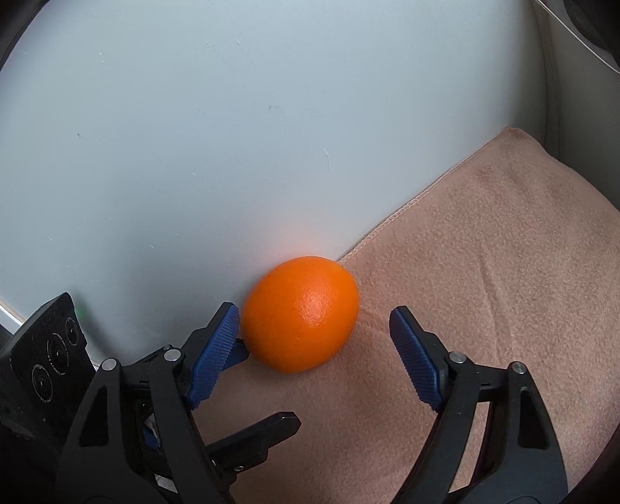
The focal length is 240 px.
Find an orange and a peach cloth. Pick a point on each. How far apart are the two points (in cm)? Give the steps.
Orange: at (300, 314), depth ≈ 11.5 cm
Peach cloth: at (502, 258), depth ≈ 11.4 cm
Difference across the image ≈ 12.8 cm
Depth difference = 11.5 - 11.4 = 0.1 cm
Total distance = √(difference across the image² + depth difference²) = √(12.8² + 0.1²) = 12.8 cm
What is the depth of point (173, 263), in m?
0.13
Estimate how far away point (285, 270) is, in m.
0.13
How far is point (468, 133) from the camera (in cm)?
14.6
